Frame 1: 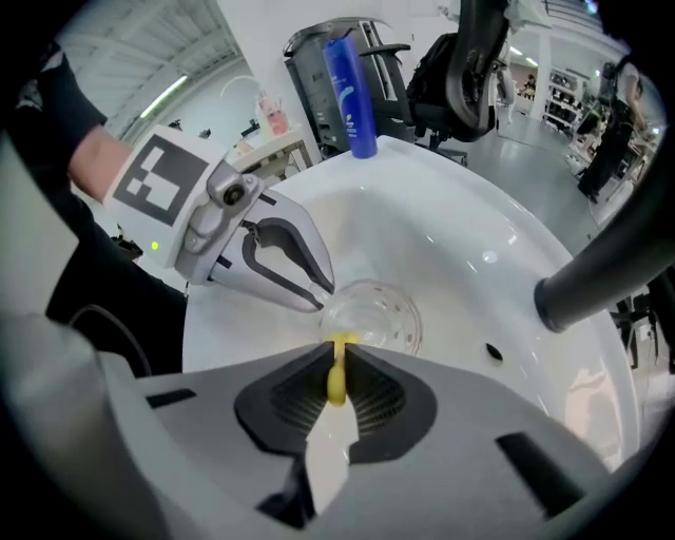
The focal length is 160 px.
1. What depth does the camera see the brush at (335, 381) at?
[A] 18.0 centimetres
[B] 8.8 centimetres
[B] 8.8 centimetres
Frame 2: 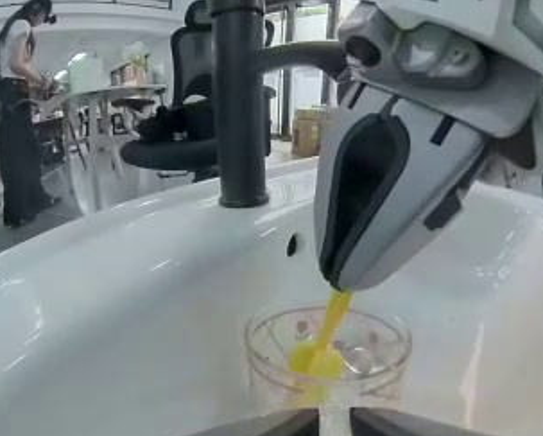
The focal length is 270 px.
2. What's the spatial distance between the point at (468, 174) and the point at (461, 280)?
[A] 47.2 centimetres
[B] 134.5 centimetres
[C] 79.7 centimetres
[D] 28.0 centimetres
[D] 28.0 centimetres
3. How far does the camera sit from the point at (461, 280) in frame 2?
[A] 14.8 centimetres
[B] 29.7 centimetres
[B] 29.7 centimetres
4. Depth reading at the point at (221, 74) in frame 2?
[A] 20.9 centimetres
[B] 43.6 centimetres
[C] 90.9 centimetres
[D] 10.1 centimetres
[A] 20.9 centimetres
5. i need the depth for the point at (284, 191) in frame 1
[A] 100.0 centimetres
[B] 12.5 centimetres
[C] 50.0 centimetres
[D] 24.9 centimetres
[D] 24.9 centimetres
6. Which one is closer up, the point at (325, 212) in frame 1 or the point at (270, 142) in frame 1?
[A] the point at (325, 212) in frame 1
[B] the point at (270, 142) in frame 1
[A] the point at (325, 212) in frame 1
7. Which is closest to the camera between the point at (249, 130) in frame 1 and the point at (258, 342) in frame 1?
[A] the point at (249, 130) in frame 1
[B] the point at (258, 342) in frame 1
[B] the point at (258, 342) in frame 1
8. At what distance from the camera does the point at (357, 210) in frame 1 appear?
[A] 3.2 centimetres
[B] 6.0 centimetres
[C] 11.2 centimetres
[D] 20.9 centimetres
[D] 20.9 centimetres
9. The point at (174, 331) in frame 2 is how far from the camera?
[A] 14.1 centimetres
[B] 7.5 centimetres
[A] 14.1 centimetres
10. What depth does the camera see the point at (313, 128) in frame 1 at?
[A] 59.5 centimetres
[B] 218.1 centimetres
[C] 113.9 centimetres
[C] 113.9 centimetres
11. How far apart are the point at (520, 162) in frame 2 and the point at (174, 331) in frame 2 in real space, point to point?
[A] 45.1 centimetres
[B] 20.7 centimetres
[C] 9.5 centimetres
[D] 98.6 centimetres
[B] 20.7 centimetres
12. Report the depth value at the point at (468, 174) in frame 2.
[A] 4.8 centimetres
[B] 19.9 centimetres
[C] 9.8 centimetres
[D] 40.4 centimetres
[C] 9.8 centimetres
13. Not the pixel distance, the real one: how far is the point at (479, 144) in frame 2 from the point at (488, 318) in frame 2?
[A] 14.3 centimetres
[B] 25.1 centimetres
[B] 25.1 centimetres
